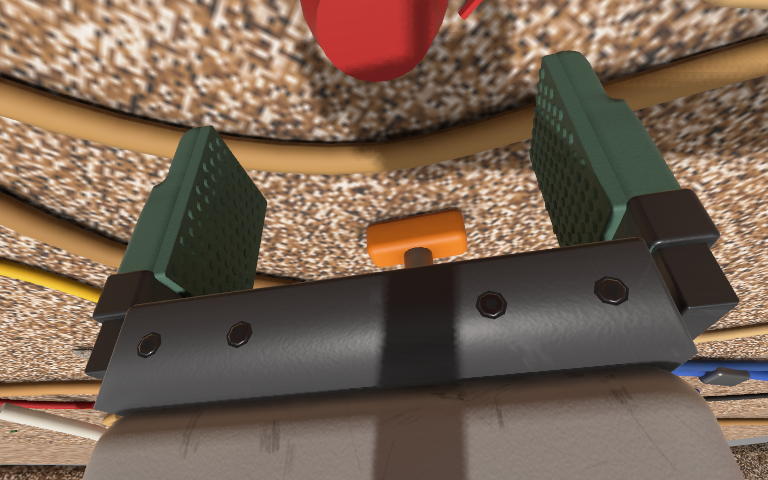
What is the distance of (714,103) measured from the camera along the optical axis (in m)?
0.274

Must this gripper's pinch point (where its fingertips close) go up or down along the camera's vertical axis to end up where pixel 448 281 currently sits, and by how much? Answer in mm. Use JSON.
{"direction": "down", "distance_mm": 39}

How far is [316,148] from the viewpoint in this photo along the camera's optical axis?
0.279m

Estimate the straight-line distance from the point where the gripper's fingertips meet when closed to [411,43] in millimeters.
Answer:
93

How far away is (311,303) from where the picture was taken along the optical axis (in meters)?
0.070

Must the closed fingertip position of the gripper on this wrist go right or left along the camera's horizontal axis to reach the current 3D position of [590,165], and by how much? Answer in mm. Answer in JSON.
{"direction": "right", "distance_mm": 44}

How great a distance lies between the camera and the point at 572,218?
97mm

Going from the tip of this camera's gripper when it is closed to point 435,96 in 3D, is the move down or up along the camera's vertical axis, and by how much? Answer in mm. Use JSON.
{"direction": "up", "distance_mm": 62}

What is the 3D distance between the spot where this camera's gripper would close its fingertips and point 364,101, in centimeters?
14.7

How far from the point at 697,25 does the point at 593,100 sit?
0.211 meters

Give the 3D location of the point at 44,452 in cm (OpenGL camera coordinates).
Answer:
(-130.5, -81.7, -152.9)

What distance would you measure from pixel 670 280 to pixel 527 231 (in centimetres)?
34.3

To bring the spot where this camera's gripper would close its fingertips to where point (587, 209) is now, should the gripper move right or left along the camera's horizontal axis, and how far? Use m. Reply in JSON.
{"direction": "right", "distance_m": 0.045}

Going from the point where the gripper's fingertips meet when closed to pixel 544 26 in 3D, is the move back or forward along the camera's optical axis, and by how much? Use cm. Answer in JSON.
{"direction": "forward", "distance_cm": 9.7}

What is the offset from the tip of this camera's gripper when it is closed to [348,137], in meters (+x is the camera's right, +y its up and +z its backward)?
(-0.024, 0.042, -0.159)

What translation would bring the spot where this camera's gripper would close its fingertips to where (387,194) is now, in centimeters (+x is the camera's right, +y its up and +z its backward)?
(0.4, 0.7, -21.3)

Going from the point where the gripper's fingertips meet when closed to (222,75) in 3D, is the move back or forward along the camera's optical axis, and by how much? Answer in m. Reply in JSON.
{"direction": "forward", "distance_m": 0.115}

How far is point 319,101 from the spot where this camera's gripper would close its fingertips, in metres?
0.151

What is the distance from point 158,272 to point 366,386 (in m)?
0.059

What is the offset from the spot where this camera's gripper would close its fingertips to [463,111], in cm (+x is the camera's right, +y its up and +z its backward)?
(5.5, 5.6, -14.4)
